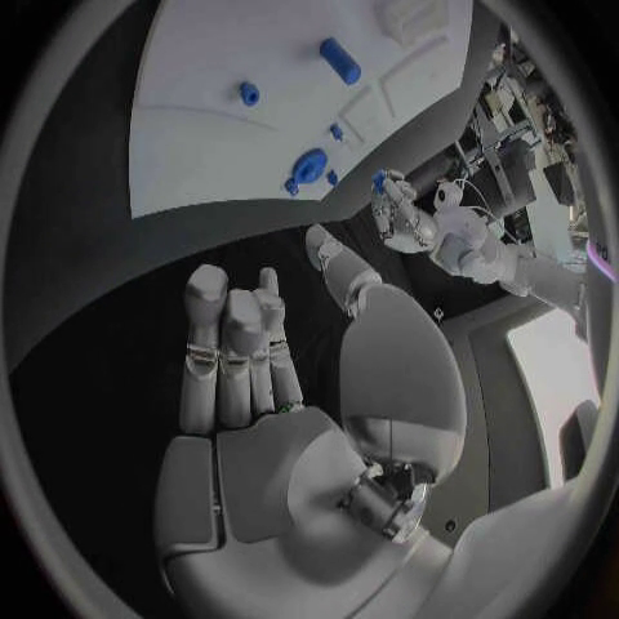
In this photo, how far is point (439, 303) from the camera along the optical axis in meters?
2.430

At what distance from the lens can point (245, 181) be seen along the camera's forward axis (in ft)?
0.669

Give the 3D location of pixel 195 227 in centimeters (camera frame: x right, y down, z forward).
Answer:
(-16.9, -10.1, 22.5)

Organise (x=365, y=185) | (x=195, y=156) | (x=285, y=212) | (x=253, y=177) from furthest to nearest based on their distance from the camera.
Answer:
(x=365, y=185), (x=285, y=212), (x=253, y=177), (x=195, y=156)

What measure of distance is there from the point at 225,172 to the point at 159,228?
0.108 m

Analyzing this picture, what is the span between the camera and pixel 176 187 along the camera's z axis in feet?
0.445

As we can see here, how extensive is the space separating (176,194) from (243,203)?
126 mm

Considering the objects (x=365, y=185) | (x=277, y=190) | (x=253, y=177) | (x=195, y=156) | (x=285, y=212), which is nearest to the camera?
(x=195, y=156)

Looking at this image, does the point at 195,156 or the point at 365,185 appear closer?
the point at 195,156

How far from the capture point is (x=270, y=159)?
19.1 cm

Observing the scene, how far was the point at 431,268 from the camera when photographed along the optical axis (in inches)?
90.99

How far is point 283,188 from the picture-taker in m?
0.273

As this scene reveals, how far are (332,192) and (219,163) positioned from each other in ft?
1.113

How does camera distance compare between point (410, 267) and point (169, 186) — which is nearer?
point (169, 186)

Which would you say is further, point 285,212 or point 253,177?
point 285,212

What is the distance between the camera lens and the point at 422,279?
8.038 feet

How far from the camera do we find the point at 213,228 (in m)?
0.261

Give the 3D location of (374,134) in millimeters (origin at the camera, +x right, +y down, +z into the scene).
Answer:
(125, -250, 235)

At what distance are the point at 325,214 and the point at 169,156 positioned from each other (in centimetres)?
51.8

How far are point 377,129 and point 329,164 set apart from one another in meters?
0.101

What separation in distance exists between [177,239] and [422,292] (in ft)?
10.420

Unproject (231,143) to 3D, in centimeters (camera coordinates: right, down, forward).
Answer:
(-7.5, -13.5, 13.7)

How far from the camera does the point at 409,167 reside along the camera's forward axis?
19.86 inches
